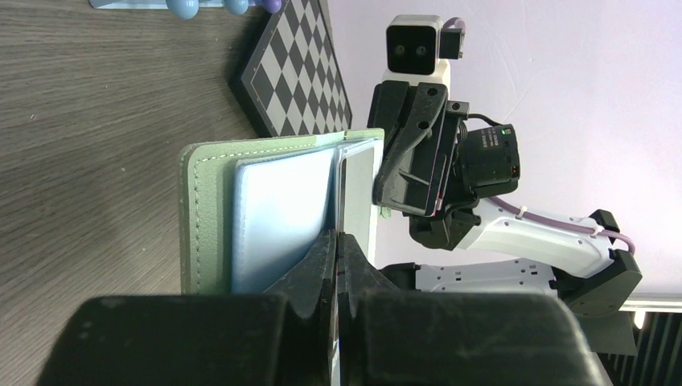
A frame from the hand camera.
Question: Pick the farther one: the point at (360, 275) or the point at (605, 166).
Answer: The point at (605, 166).

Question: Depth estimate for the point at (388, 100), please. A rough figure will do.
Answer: 268mm.

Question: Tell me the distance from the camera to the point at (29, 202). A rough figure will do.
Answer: 163mm.

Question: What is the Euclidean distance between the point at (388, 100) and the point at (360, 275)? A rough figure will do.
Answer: 202mm.

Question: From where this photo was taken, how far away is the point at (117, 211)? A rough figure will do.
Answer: 208mm.

